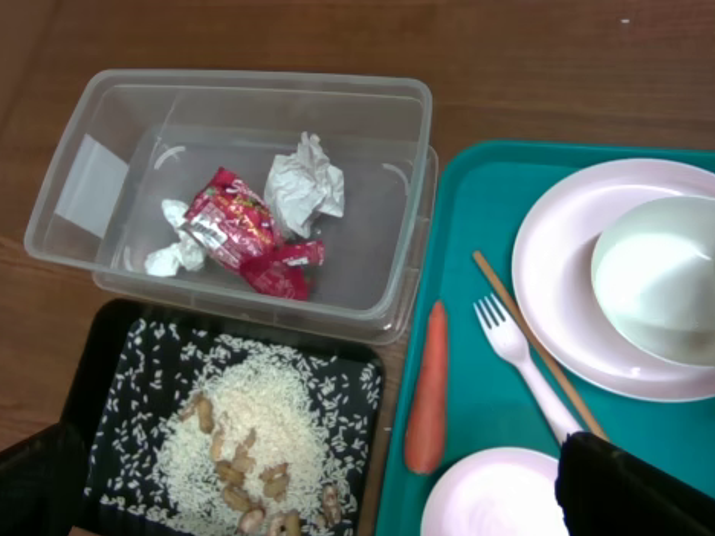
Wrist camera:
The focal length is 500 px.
**Question:** Would the teal tray at <714, 442> be left of centre in a horizontally flipped copy of this image? Return JSON.
**Answer:** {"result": "yes"}

**Question:** Should a hand pushing the orange carrot toward the gripper rest on its right side, camera's view? Return JSON.
**Answer:** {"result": "yes"}

**Question:** Should the camera swing left or right to bring the black tray at <127, 527> toward the centre of the view? Return JSON.
**Answer:** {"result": "left"}

